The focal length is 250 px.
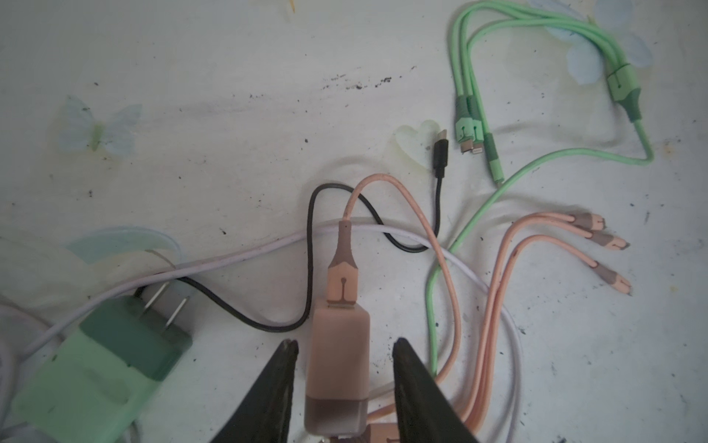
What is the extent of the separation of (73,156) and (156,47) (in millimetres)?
77

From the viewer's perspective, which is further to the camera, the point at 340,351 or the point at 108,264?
the point at 108,264

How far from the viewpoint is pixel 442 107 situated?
0.577 ft

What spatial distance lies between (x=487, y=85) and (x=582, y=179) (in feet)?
0.313

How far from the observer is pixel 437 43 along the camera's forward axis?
0.601 feet

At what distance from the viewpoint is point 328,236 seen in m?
0.152

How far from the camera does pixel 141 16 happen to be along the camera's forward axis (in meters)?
0.157

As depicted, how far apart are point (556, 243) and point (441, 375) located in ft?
0.374

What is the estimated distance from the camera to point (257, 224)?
147mm

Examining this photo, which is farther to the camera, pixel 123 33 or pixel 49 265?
pixel 123 33

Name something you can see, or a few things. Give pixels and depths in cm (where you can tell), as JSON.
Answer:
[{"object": "pink charger", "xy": [339, 356], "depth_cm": 10.4}, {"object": "black cable", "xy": [308, 260]}, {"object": "green charger", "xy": [103, 364], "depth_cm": 10.4}]

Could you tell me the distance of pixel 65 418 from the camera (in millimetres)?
99

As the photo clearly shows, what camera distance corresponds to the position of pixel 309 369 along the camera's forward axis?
104mm

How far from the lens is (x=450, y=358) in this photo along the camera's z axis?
148mm

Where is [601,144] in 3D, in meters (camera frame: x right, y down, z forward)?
(0.197, -0.049, 0.190)

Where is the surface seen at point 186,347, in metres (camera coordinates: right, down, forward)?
(-0.079, 0.062, 0.124)

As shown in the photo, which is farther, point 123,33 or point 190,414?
point 123,33

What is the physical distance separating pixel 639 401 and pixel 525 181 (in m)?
0.153
